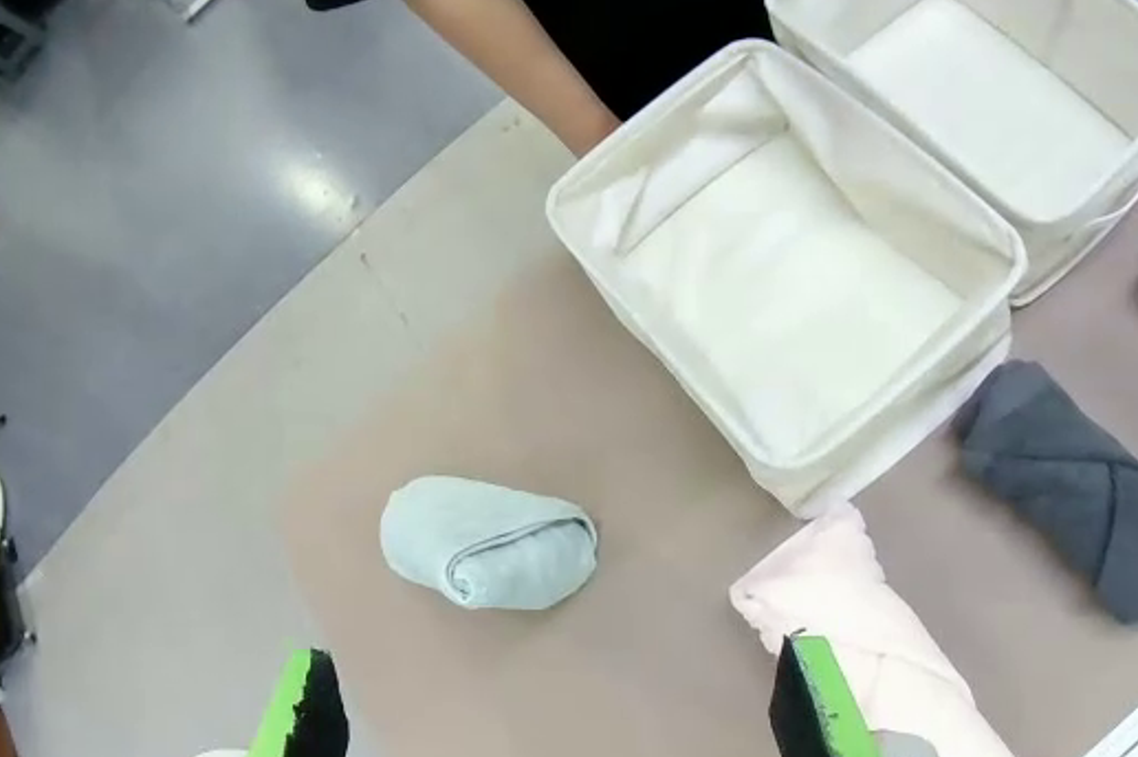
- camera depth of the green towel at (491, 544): 52.9 cm
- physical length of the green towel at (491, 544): 18.0 cm
